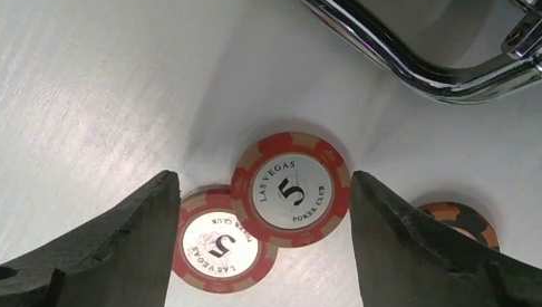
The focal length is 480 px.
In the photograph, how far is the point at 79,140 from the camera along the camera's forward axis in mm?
157

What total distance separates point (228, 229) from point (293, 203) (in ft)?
0.081

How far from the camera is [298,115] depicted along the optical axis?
153 millimetres

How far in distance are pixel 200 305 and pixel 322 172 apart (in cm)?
6.9

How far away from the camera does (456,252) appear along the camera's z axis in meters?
0.086

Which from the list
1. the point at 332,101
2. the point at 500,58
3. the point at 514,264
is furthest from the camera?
the point at 332,101

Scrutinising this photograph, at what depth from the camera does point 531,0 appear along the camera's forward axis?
0.109 m

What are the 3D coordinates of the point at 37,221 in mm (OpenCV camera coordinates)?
(-82, 24, 169)

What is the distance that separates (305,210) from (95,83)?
0.263 feet

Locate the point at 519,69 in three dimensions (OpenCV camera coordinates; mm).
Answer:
(63, -21, 121)

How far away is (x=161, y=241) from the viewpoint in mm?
121

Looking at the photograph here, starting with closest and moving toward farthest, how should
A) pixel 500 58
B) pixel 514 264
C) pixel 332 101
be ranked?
1. pixel 514 264
2. pixel 500 58
3. pixel 332 101

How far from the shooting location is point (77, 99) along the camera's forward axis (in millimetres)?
152

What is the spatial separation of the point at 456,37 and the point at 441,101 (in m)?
0.020

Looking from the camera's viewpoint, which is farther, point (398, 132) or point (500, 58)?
point (398, 132)

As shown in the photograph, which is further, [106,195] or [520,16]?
[106,195]

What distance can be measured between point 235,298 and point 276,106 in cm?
7.5

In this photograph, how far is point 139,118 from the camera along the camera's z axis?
154 millimetres

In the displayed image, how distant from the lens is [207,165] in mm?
160

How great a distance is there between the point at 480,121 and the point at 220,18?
0.088 m

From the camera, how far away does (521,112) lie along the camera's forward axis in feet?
0.500

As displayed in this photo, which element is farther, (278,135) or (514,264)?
(278,135)

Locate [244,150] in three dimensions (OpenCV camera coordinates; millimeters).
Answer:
(-9, -1, 158)
